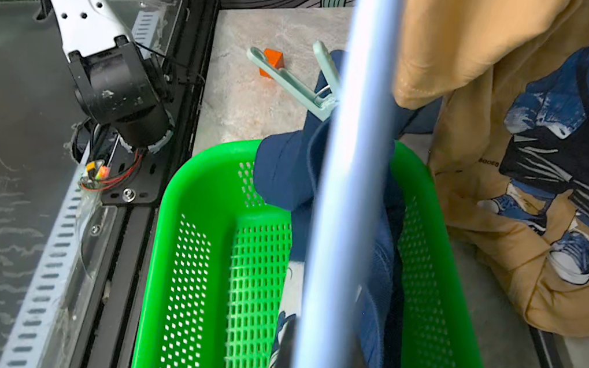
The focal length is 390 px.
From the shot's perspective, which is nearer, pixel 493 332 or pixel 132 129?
pixel 493 332

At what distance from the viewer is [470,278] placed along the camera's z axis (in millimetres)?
441

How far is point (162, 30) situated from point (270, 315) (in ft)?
1.595

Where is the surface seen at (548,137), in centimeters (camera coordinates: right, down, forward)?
(25.3, -4.4, 37.2)

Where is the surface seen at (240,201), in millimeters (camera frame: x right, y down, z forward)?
(-61, 16, 470)

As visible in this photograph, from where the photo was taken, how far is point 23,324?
1.470 ft

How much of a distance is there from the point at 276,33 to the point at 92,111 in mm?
342

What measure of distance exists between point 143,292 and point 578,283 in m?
0.468

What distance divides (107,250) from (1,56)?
41.4 centimetres

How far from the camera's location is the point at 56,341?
439mm

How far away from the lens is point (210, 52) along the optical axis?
2.100 feet

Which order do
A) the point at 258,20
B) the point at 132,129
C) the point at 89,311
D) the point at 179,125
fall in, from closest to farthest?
the point at 89,311
the point at 132,129
the point at 179,125
the point at 258,20

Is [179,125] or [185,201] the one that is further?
[179,125]

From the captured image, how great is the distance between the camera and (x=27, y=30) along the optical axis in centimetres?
67.5

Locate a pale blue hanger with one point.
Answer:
[350, 166]

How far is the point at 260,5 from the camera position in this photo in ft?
2.416

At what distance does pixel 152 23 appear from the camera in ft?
2.199

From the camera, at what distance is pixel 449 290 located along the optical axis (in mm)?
343
